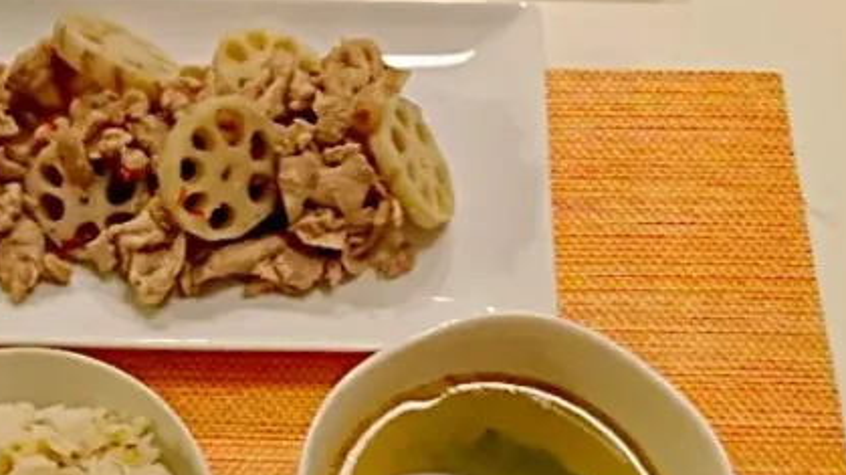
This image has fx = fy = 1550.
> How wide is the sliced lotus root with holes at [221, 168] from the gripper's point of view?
1.9 in
